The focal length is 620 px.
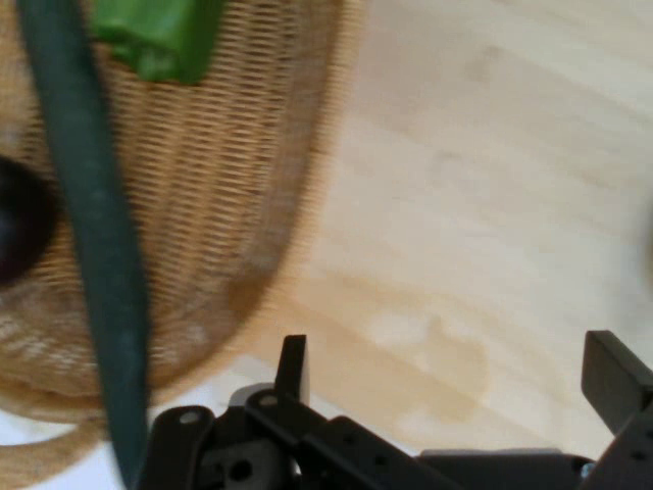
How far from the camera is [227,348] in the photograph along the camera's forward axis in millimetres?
348

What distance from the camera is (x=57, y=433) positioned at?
38.7cm

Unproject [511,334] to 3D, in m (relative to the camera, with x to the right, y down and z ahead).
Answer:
(0.107, 0.052, 0.361)

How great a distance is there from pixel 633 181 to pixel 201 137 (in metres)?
0.258

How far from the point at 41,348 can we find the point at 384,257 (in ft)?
0.722

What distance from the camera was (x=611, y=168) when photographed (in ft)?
1.178

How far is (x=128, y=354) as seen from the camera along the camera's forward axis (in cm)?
33.1

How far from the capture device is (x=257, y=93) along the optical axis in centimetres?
38.5

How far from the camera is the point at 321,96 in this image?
356mm

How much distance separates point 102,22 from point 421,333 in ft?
0.826

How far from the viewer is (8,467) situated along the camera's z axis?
1.158 feet

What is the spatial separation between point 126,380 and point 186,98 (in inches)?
6.95

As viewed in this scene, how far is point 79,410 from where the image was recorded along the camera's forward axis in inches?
14.13

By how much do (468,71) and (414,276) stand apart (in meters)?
0.128

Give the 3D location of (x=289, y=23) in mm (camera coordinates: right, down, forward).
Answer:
(-24, -137, 386)

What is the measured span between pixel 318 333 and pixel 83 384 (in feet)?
0.472

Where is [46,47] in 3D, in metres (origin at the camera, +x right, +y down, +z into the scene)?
(-0.168, -0.118, 0.374)

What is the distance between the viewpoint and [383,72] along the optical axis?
0.383 m
